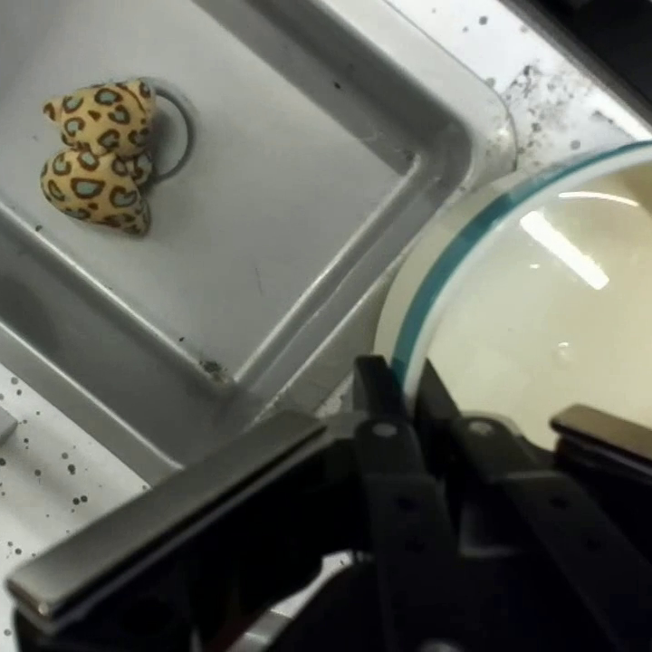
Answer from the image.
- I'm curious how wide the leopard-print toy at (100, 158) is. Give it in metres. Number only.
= 0.041
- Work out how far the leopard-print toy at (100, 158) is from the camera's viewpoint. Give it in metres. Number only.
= 0.287
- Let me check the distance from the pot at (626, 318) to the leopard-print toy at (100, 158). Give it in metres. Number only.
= 0.214
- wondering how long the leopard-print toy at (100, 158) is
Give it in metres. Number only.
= 0.060
